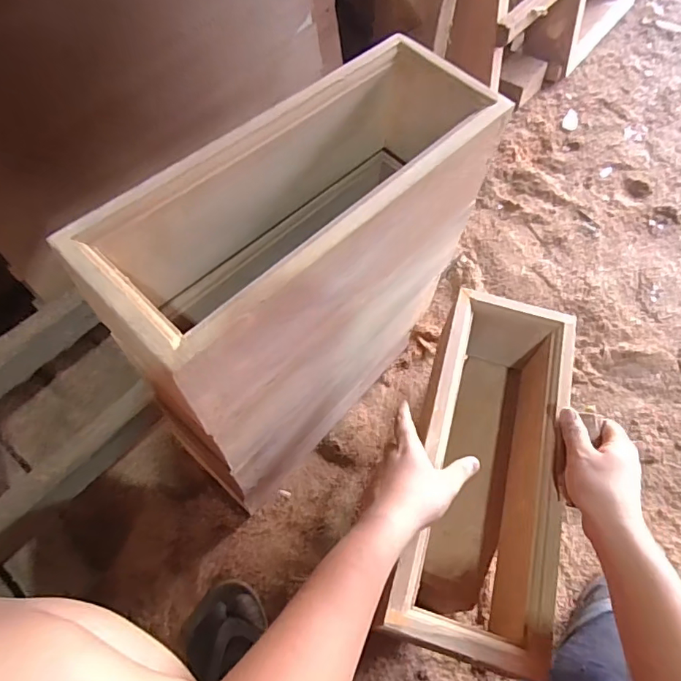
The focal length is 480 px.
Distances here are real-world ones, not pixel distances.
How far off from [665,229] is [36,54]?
3.887 ft

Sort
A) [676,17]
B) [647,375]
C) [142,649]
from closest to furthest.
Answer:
[142,649], [647,375], [676,17]

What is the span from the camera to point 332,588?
1.201 feet

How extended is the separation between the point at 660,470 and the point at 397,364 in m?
0.46

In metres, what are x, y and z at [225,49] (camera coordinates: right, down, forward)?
(-0.201, -0.508, 0.845)

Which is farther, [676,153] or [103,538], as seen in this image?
[676,153]

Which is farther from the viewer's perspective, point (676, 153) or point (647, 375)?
point (676, 153)

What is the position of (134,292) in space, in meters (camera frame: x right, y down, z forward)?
(-0.140, -0.033, 0.330)

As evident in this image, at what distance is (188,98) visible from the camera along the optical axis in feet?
2.80

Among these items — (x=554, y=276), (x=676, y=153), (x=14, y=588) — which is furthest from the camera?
(x=676, y=153)

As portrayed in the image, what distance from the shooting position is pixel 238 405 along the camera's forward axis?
1.376 ft

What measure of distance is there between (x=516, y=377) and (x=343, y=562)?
0.41 m

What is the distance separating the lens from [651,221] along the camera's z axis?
105.5 centimetres

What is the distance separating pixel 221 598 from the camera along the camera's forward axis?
64.9 cm

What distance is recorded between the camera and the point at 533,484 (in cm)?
51.8

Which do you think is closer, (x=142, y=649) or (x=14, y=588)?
(x=142, y=649)

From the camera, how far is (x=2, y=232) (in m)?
0.64

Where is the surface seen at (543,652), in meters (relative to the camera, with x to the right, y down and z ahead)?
(0.176, 0.271, 0.420)

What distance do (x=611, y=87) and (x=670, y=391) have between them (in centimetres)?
85.5

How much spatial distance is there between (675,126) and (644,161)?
18.6 centimetres

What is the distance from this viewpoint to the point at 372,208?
37.9 centimetres

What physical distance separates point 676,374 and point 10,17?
1.14m

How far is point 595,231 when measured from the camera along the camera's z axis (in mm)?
1030
